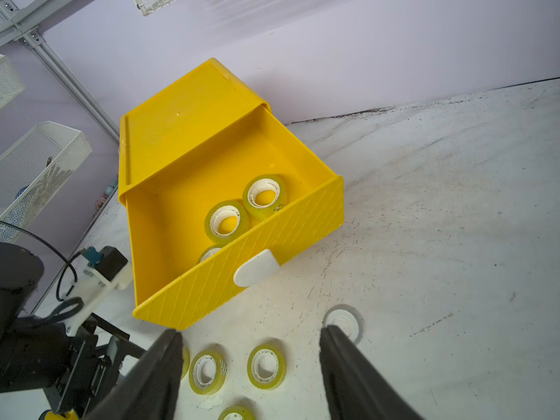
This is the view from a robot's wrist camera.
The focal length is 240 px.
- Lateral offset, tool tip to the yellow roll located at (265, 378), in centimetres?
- right: 2.0 cm
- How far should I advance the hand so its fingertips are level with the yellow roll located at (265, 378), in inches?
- approximately 4.5 in
